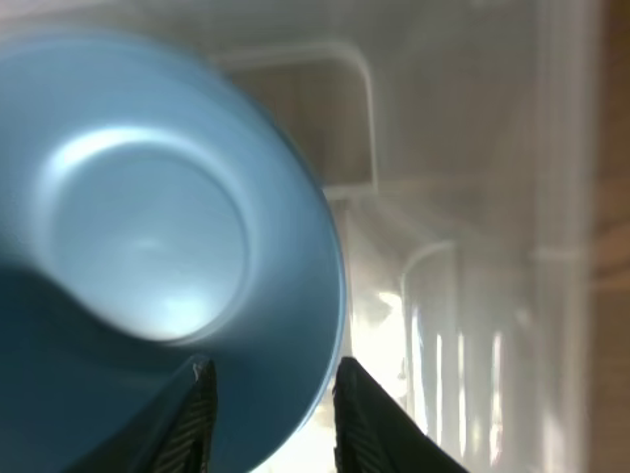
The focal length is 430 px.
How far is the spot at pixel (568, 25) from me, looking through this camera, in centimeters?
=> Roughly 20.6 cm.
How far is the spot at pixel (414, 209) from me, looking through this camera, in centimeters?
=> Roughly 22.1 cm.
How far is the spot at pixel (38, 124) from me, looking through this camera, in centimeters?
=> Roughly 16.0 cm.
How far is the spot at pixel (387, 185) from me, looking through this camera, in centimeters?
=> Roughly 21.8 cm.
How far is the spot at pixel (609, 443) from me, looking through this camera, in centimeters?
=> Roughly 25.1 cm.
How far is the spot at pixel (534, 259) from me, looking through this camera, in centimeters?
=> Roughly 22.8 cm.
